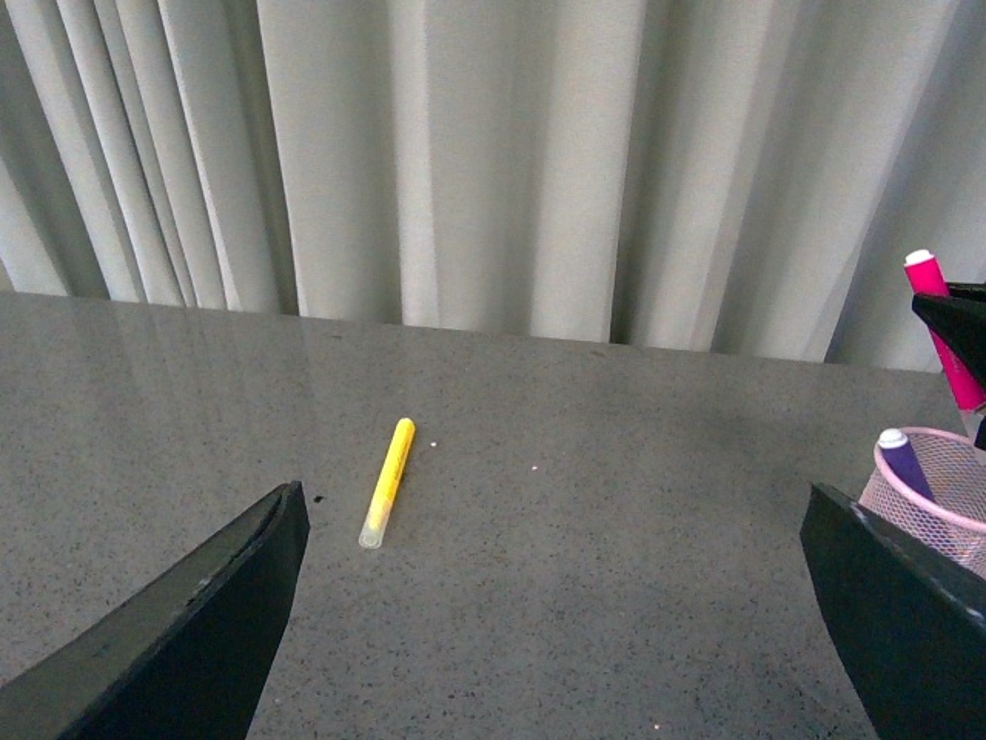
Q: Where is the pink pen at x=922, y=269 left-right relative to the gripper fingers, and how far, in cm? Just the number. Positive means right.
A: 21.1
Q: By how much should the gripper move forward to bring its tips level with the pink pen at x=922, y=269, in cm? Just the number.
A: 22.0
